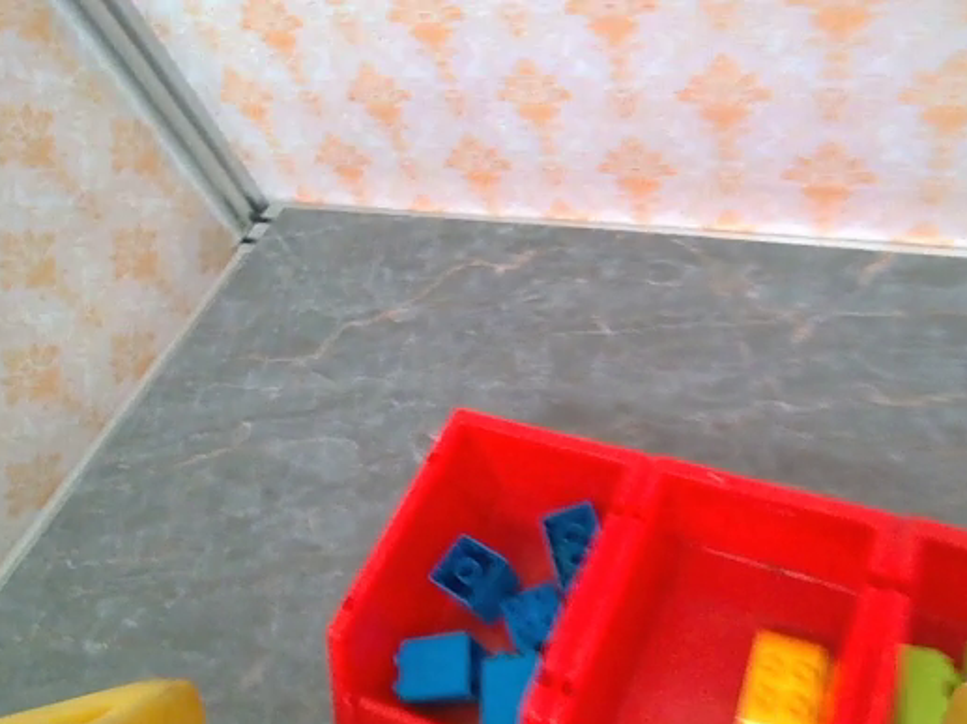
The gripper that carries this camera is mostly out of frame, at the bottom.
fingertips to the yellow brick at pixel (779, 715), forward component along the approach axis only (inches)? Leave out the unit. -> 7.3
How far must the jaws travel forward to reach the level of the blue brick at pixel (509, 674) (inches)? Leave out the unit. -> 8.5
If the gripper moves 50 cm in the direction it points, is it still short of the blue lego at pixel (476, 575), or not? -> No.
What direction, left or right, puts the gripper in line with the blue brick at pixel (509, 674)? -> left
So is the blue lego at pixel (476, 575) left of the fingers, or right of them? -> left
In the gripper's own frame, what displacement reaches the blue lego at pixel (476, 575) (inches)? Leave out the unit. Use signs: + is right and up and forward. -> [-2.1, -6.6, +10.3]
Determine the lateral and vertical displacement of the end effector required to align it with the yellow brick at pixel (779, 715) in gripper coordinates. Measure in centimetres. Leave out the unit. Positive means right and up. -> [+9.7, -19.5]
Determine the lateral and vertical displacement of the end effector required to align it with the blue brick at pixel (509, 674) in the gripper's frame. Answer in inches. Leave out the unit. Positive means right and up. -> [-1.3, -7.8]
